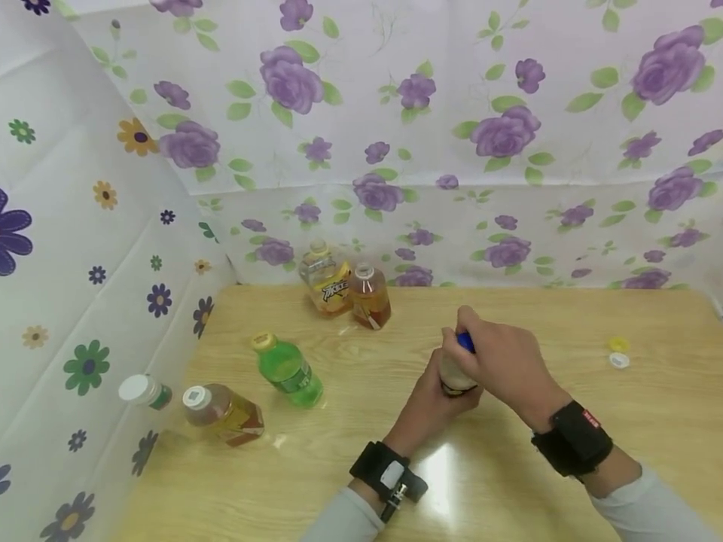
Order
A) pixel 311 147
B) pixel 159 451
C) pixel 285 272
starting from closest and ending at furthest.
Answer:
pixel 311 147 < pixel 159 451 < pixel 285 272

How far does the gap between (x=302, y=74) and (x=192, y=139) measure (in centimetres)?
19.5

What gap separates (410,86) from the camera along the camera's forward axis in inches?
18.28

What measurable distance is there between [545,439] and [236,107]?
585 millimetres

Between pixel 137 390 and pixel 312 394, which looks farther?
pixel 312 394

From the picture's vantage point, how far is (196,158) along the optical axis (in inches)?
22.43

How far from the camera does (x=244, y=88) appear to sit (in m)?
0.49

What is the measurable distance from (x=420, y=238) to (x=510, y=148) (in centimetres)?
23.4

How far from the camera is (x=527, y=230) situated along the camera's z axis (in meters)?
0.63

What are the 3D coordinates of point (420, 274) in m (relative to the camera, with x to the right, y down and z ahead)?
(0.123, 0.007, 0.764)

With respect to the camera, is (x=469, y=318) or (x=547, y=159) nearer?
(x=469, y=318)

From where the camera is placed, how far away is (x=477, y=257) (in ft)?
2.32

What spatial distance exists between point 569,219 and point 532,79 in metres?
0.27

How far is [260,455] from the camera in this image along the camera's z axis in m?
0.60

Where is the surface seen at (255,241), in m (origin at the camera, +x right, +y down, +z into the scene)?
(-0.205, -0.063, 0.726)

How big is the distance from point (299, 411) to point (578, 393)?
476 millimetres

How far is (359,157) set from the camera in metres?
0.56

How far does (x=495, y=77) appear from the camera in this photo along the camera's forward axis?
1.451 ft

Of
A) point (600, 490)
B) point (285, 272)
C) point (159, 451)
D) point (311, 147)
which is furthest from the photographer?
point (285, 272)

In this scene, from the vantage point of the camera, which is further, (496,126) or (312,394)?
(312,394)

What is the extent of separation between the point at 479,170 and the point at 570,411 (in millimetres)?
379

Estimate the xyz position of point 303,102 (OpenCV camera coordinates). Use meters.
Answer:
(-0.077, -0.252, 0.503)

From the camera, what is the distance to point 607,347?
0.65 m
